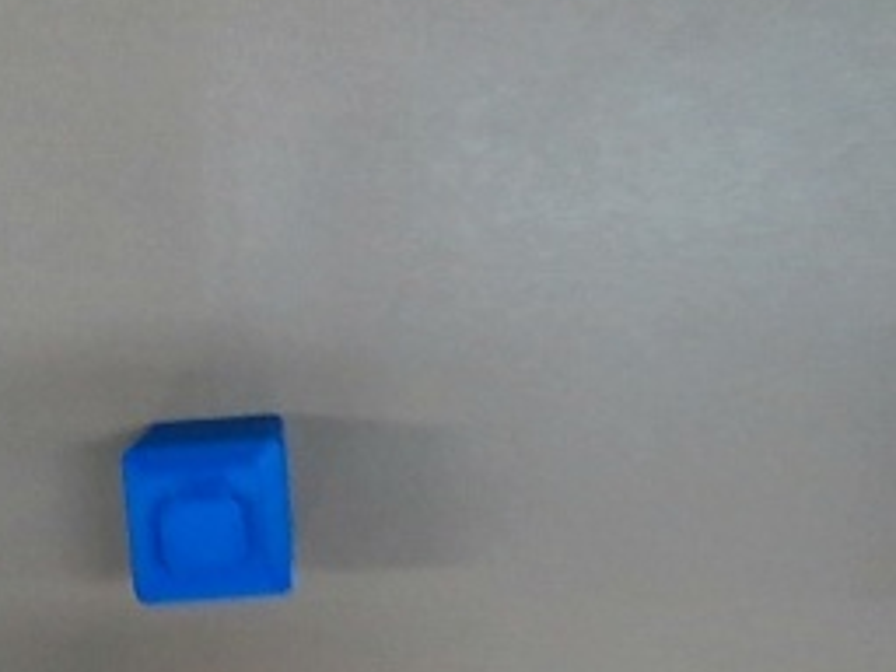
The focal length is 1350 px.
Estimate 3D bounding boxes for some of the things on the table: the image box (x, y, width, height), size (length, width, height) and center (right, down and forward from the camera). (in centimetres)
- blue cube: [122, 416, 172, 190]; [5.0, 4.6, 7.9]; [-6.9, 5.0, 41.1] cm

